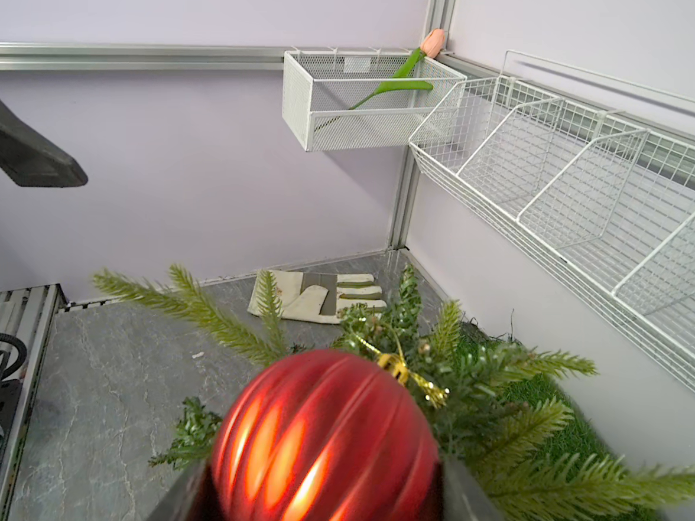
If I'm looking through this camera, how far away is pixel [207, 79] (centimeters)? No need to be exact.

about 64 cm

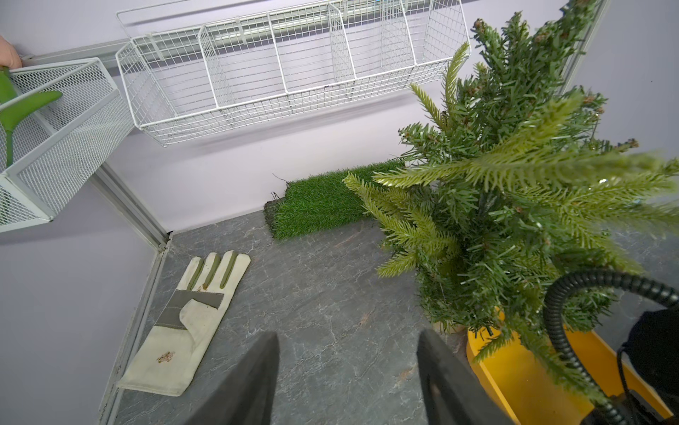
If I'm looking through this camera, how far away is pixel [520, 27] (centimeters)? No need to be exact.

about 19 cm

